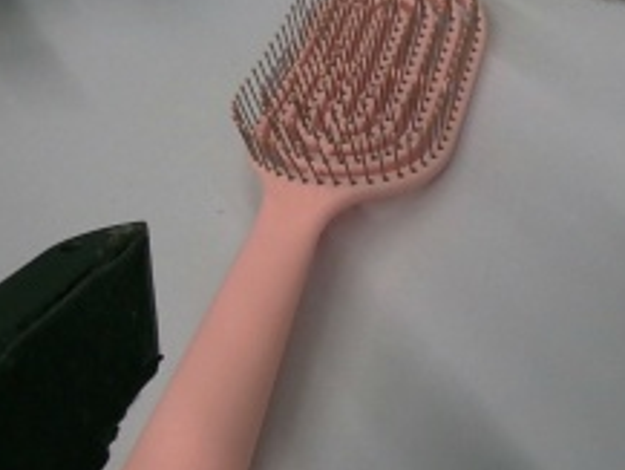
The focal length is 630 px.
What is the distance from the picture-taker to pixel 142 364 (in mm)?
88

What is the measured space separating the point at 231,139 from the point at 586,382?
0.147 m

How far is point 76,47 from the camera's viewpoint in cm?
28.9

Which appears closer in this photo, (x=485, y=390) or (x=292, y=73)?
(x=485, y=390)

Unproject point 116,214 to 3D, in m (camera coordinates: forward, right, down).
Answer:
(0.228, -0.067, -0.007)

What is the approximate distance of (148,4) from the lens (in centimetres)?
29.6

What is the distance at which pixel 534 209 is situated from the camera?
188 mm

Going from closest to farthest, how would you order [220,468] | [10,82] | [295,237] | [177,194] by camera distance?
[220,468] < [295,237] < [177,194] < [10,82]

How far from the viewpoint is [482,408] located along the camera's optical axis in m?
0.161

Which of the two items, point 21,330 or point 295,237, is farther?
point 295,237

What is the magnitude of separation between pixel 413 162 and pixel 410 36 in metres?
0.060

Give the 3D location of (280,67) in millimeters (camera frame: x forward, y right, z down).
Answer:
(242, -12, -65)

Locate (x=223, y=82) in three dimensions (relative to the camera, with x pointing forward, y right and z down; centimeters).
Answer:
(25.4, -3.5, -6.1)

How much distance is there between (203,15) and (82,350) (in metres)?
0.237

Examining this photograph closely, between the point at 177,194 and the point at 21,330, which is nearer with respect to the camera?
the point at 21,330

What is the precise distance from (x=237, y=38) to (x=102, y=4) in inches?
3.17

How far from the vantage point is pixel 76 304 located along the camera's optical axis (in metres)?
0.074

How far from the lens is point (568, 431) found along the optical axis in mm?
152

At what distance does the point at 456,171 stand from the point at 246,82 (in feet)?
0.316

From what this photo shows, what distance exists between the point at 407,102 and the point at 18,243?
0.143 meters

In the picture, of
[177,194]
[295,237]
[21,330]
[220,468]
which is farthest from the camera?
[177,194]

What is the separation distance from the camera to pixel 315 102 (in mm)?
218

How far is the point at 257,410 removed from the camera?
6.22 inches
